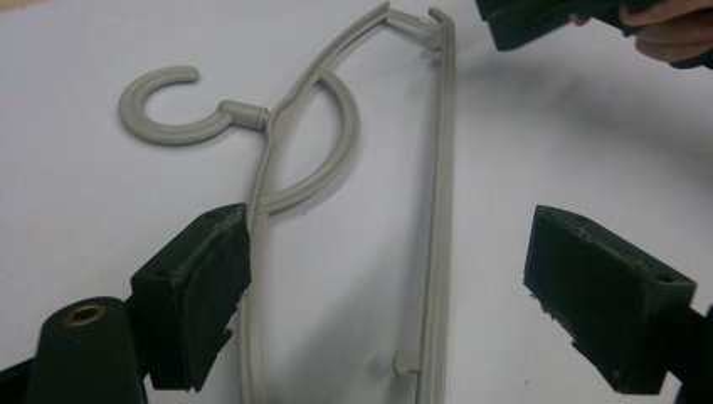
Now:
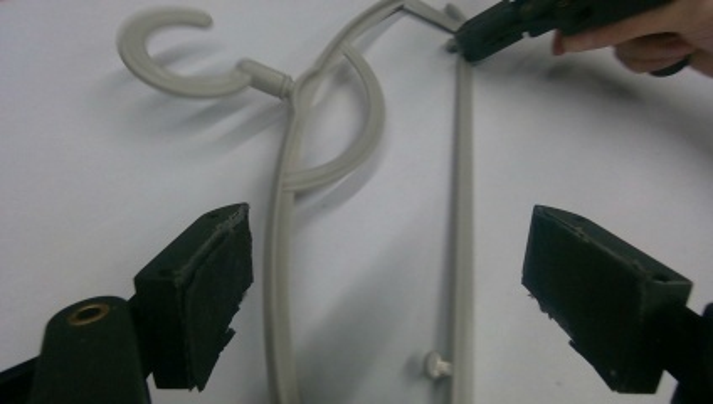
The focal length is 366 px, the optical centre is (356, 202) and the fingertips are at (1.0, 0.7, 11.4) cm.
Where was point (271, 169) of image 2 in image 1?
[246, 191]
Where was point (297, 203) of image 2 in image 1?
[271, 220]
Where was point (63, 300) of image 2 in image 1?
[50, 306]
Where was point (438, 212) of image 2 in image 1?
[413, 220]
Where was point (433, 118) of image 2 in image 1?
[410, 129]
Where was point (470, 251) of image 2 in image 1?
[445, 256]
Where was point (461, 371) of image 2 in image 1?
[431, 369]
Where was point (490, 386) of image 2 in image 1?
[459, 383]
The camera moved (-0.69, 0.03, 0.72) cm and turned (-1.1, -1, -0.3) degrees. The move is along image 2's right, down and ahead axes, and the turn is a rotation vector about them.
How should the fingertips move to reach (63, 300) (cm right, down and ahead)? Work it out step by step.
Match in image 1: (50, 306)
Lens distortion: small
Corrected for the turn = (50, 306) rotated by (1.1, 1, 0.3) degrees = (62, 295)
Parallax in y = 295 - 300 = -5 px, too small to triangulate
Depth ≈ 13.9 cm
Right of the camera ≈ -11.3 cm
Down from the camera ≈ 3.8 cm
From the fingertips = (right, down, depth) - fingertips = (-11.3, 3.8, 13.9) - (1.0, 0.7, 11.4) = (-12.3, 3.1, 2.5) cm
Is that point where the fingertips would close? no
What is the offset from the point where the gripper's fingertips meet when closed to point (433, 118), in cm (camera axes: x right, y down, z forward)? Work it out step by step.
Match in image 1: (410, 129)
Lens distortion: small, but the shift is too small to rely on once the turn is undone
Depth ≈ 23.2 cm
Right of the camera = (x - centre x) · depth / focal length = (433 - 356) · 23.2 / 366 = 4.9 cm
Down from the camera = (y - centre y) · depth / focal length = (118 - 202) · 23.2 / 366 = -5.3 cm
From the fingertips = (right, down, depth) - fingertips = (4.9, -5.3, 23.2) - (1.0, 0.7, 11.4) = (3.9, -6.0, 11.8) cm
Is that point where the fingertips would close? no
